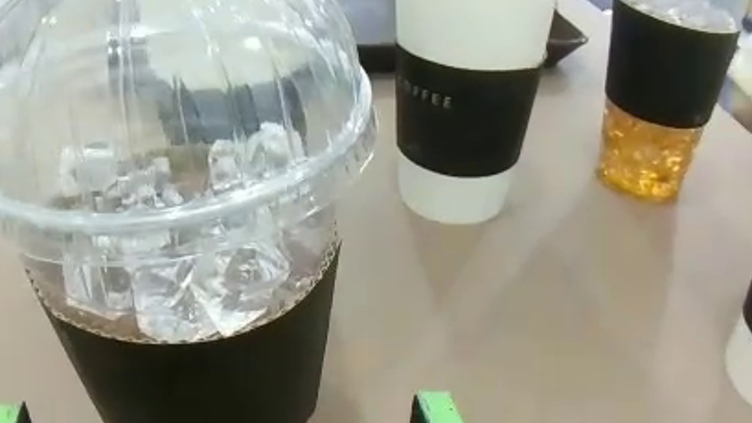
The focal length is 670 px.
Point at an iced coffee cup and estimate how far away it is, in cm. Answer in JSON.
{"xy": [164, 118], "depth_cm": 10.6}
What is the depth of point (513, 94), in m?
0.29
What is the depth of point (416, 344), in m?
0.28
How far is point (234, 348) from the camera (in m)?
0.13
